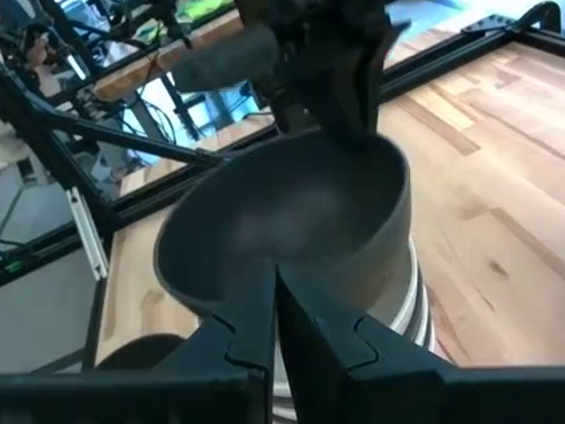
farther-by pixel (27, 123) vs pixel (349, 106): 348 millimeters
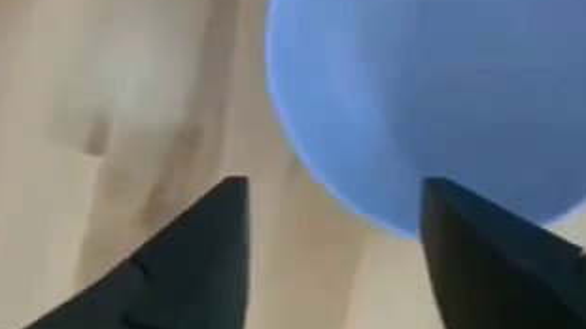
farther-by pixel (365, 31) vs pixel (329, 154): 42 millimeters
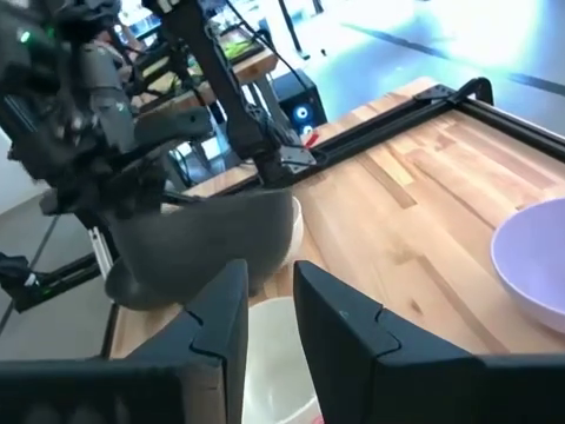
farther-by pixel (307, 172) vs pixel (506, 258): 366 millimeters
